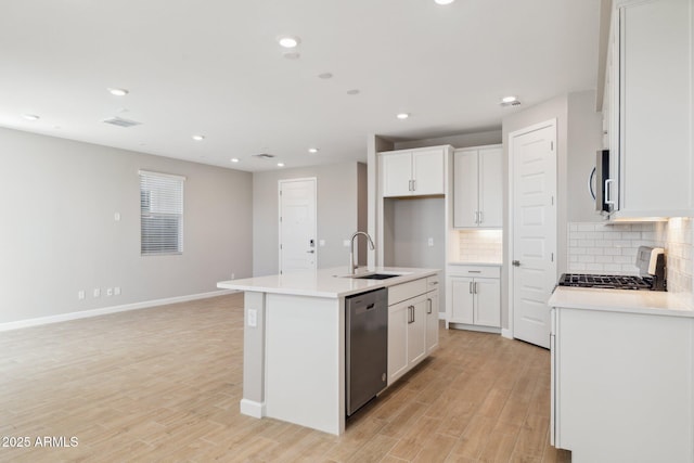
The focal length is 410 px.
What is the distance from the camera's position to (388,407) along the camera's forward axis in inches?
117

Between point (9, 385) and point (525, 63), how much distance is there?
202 inches

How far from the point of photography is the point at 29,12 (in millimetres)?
2613

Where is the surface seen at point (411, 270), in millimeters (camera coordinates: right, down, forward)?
(646, 391, 4078)

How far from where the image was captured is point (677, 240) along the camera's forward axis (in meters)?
2.42

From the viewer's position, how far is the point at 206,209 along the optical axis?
27.1ft

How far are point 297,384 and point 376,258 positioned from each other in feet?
11.2

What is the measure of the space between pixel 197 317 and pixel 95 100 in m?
3.36

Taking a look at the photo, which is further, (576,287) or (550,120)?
(550,120)

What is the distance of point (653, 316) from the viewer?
6.22 ft

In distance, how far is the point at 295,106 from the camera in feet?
15.1

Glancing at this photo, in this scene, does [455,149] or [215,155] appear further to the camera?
[215,155]

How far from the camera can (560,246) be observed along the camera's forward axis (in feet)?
13.9

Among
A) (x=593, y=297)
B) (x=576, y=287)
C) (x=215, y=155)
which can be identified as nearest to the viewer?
(x=593, y=297)

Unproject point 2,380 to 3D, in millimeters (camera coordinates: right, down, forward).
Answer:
(-3002, 1295, 3553)

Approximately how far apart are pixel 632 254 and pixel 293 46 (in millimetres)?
3442

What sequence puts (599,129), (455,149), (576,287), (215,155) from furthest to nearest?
(215,155) > (455,149) > (599,129) > (576,287)

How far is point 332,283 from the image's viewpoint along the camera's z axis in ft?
9.56

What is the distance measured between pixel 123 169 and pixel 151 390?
15.3ft

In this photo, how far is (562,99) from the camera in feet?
13.8

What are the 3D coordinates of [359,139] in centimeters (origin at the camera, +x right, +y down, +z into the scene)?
(19, -143, 630)

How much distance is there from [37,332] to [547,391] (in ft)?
19.7

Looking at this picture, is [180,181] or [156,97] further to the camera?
[180,181]
